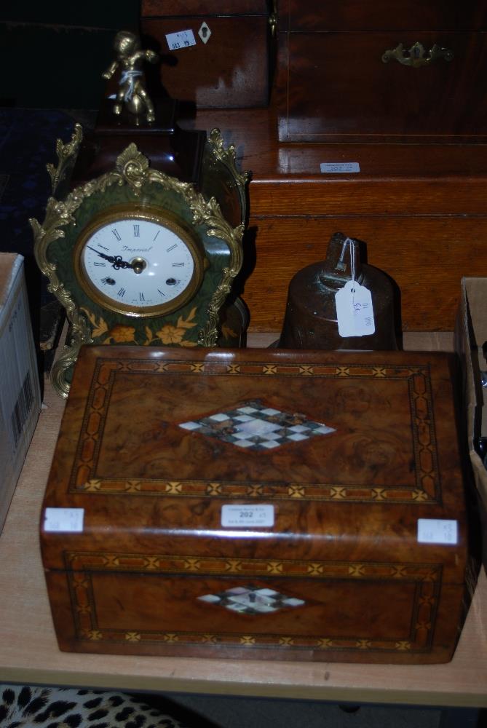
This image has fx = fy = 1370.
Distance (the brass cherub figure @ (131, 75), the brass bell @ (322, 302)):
1 foot
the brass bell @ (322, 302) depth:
4 feet
